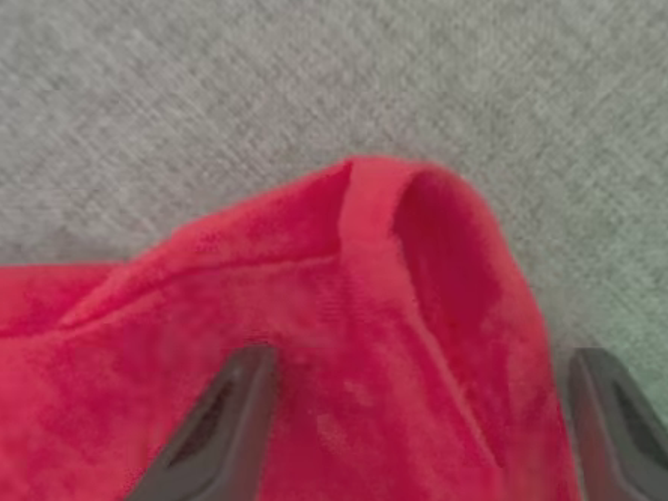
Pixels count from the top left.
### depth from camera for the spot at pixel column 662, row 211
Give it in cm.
approximately 10.4 cm

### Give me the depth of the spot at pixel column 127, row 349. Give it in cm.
approximately 10.6 cm

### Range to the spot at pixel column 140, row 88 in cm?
approximately 11.0 cm

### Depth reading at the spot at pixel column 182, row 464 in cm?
approximately 8.3 cm

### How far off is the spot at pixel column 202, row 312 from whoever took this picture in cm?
approximately 10.6 cm

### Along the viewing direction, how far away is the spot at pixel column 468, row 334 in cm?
approximately 10.2 cm

